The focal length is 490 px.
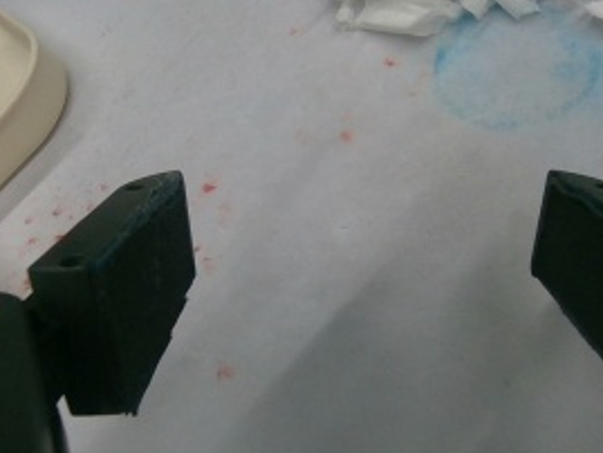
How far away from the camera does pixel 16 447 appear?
0.05m

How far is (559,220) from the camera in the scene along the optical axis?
87mm

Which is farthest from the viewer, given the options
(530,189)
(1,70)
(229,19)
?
(1,70)

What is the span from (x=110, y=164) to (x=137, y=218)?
10.0 centimetres

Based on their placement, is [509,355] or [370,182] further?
[370,182]

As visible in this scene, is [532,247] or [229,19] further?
[229,19]

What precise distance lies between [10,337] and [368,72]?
123mm

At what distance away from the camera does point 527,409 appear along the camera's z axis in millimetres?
98

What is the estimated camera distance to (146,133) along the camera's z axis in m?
0.18

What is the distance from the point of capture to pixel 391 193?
132 mm

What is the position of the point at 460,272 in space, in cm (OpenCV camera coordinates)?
(3.9, 1.1, 11.6)

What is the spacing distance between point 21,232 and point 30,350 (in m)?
0.13

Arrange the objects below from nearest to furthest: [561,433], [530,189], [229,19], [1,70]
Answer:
1. [561,433]
2. [530,189]
3. [229,19]
4. [1,70]

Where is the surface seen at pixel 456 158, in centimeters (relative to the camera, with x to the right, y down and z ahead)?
(4.2, -1.9, 13.0)

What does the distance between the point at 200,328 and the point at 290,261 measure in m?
0.03

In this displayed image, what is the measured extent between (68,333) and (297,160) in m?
0.09

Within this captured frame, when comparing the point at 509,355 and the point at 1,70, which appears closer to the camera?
the point at 509,355

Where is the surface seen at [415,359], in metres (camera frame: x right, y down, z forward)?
(0.027, 0.031, 0.111)

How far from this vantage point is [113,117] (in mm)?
188

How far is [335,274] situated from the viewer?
12.8cm

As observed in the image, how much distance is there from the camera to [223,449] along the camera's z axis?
0.386 feet

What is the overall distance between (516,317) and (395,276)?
30 millimetres

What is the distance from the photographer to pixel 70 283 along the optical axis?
0.07 meters
